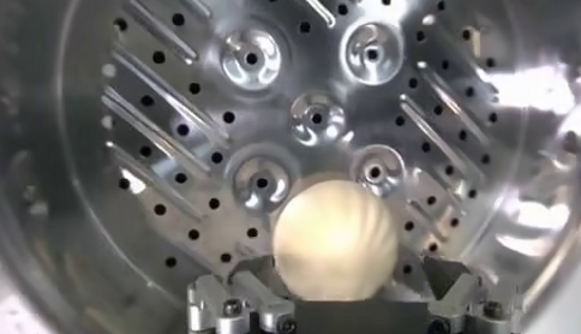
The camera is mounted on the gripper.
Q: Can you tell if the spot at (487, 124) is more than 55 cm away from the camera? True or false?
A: False
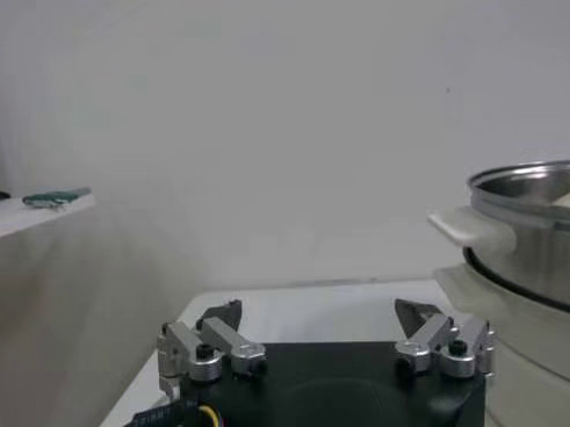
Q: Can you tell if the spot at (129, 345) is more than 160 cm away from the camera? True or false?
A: False
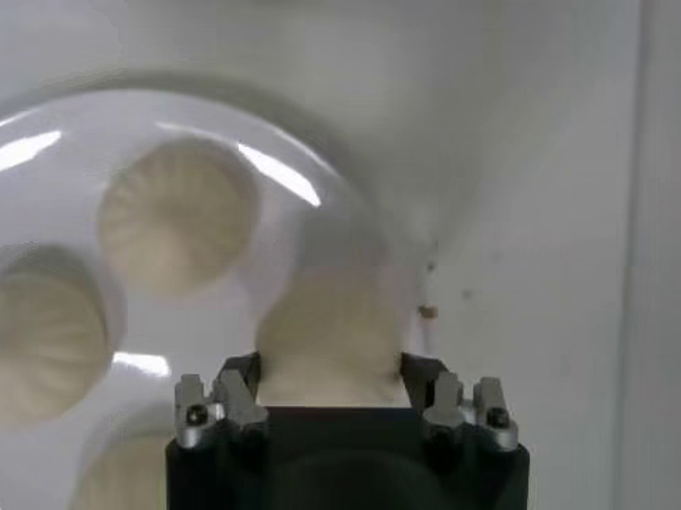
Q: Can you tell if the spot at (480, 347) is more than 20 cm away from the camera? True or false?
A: True
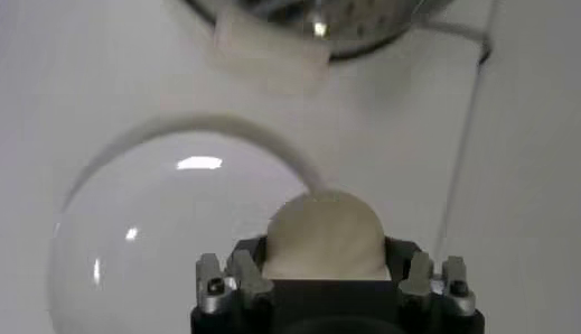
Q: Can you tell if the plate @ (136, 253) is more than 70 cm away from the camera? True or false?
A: False
